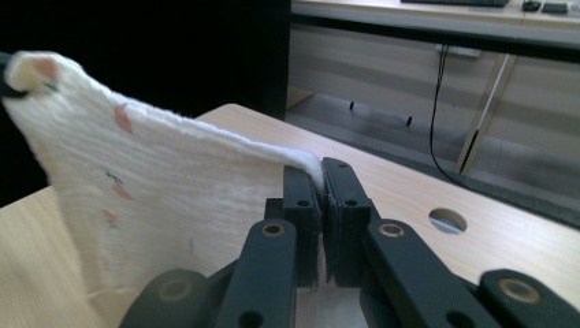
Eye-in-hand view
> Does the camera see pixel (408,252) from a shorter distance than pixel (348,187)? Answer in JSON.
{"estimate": true}
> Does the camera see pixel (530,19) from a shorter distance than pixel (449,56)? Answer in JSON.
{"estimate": true}
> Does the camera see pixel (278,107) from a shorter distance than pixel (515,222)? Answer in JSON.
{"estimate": false}
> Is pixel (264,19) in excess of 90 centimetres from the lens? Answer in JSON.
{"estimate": true}
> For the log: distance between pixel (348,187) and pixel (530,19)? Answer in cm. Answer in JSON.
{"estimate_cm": 117.6}
